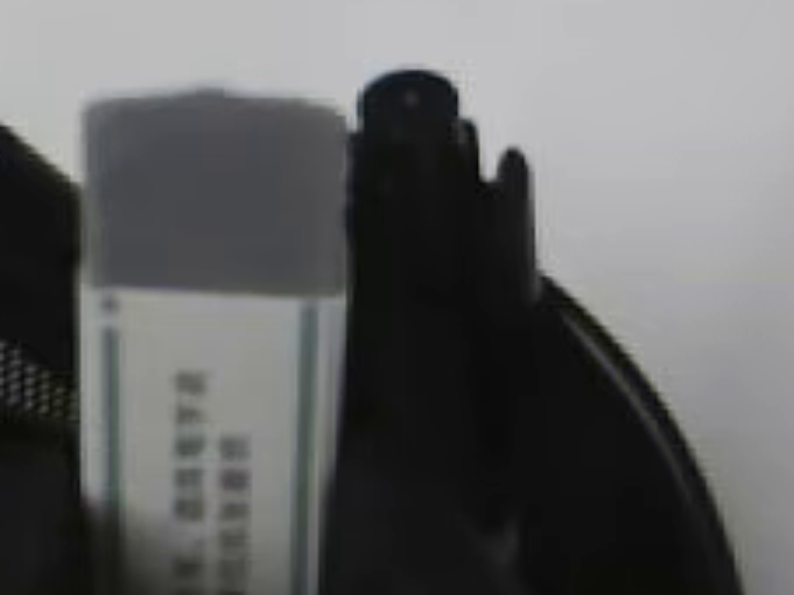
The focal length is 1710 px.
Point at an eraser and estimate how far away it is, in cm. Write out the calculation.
Pixel: (215, 526)
Endpoints: (82, 474), (327, 474)
Size in the image = 327 − 82 = 245 px
Actual size ≈ 1.5 cm
Distance = focal length × actual size / size in the image = 1710 × 1.5 / 245 = 10.5 cm
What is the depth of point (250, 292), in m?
0.100
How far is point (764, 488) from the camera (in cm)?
21.0
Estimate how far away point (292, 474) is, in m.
0.105
